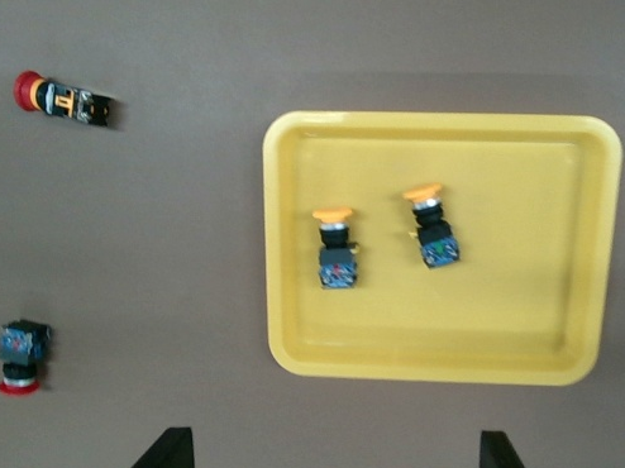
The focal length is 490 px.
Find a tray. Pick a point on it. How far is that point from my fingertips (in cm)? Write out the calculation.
Where the fingertips would meet: at (342, 443), depth ≈ 16.4 cm
Tray: at (511, 314), depth ≈ 51.5 cm
Ahead = object depth - fingertip depth = 51.5 - 16.4 = 35.1 cm
Right of the fingertips ≈ 15.4 cm
Down from the fingertips ≈ -0.8 cm
Distance = √(ahead² + right² + down²) = √(35.1² + 15.4² + (-0.8)²) = 38.3 cm
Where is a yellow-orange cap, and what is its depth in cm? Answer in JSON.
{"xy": [328, 215], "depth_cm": 47.1}
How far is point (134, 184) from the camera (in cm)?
50.7
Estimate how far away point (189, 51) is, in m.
0.475
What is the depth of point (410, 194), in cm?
46.3
